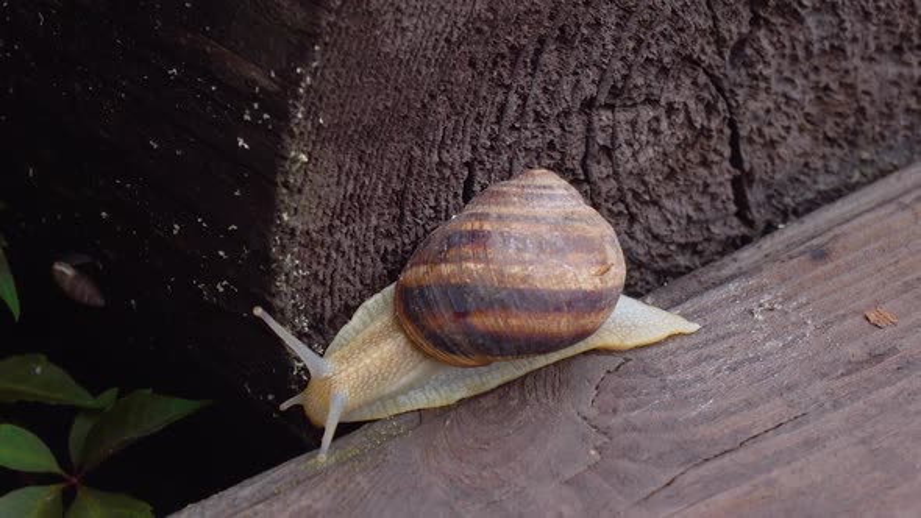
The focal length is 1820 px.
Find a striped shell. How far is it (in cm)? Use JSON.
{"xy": [512, 275], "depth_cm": 29.5}
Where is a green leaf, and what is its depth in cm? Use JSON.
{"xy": [131, 423], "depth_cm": 31.3}
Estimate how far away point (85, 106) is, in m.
0.310
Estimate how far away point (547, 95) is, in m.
0.306
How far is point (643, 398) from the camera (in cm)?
29.3
